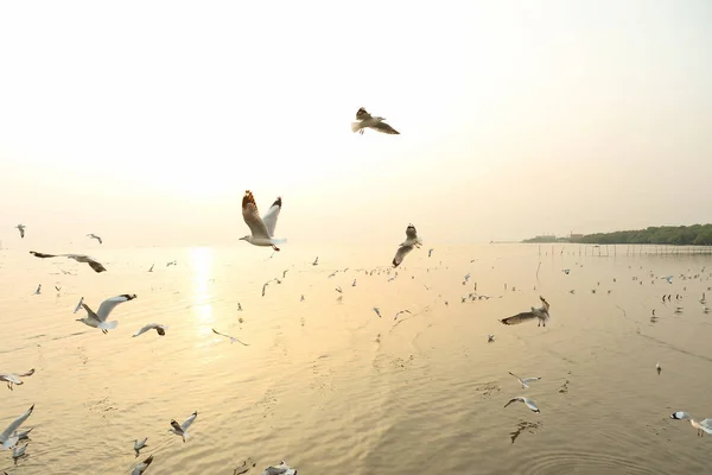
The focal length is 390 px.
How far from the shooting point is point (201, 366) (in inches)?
809

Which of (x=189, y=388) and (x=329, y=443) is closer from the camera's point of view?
(x=329, y=443)

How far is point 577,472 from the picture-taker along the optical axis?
36.6ft

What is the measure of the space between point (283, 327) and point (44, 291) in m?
39.0

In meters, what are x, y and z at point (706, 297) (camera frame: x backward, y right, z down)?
(-39.69, 35.33, 6.04)

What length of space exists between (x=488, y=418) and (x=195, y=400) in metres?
11.5

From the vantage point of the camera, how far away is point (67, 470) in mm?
11414

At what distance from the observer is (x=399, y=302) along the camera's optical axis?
3984 cm

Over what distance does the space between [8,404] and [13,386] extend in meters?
2.32

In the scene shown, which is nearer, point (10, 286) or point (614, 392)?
point (614, 392)

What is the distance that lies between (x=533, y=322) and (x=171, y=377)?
25402 millimetres

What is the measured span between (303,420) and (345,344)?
10.0m

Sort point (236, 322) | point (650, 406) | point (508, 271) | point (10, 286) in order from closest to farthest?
point (650, 406)
point (236, 322)
point (10, 286)
point (508, 271)

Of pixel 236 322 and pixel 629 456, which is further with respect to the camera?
pixel 236 322

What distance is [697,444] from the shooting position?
12.4 meters

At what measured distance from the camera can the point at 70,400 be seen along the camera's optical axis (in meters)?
16.2

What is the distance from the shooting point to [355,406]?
50.2 ft

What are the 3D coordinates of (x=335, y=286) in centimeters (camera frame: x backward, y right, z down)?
(-5406, -285, 676)

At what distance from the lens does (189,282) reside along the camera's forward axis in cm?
6247

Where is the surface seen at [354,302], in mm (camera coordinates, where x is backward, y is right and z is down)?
(-40375, -182, 6629)

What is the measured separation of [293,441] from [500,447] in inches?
259

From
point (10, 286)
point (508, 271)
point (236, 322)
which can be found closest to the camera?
point (236, 322)

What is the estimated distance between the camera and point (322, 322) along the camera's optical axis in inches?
1215
